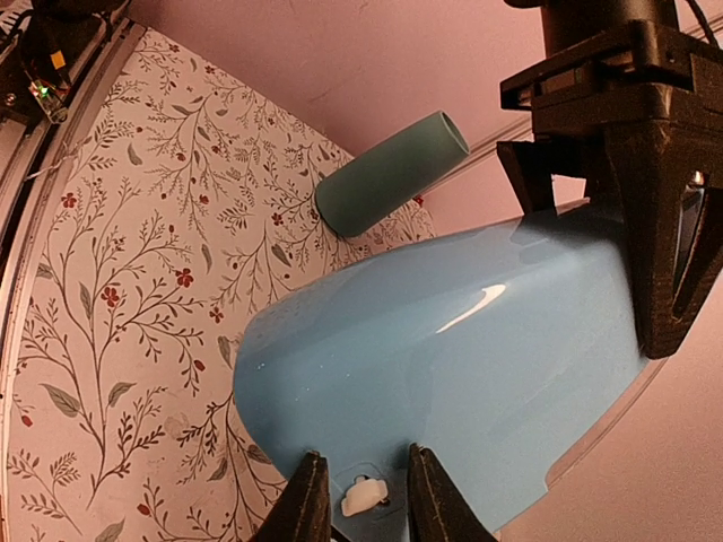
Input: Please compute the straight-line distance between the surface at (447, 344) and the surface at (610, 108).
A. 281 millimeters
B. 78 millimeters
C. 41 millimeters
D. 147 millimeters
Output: B
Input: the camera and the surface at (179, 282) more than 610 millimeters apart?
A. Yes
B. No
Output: B
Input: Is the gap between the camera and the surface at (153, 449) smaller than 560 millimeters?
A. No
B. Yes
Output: B
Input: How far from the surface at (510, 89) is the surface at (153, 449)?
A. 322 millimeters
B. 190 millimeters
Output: A
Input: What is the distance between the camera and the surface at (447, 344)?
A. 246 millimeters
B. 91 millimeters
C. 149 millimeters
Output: B
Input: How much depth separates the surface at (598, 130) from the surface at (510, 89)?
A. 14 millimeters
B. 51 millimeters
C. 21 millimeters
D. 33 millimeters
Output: B
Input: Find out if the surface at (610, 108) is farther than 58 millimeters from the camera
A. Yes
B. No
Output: A
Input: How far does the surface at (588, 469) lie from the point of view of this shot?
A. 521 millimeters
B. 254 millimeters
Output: A
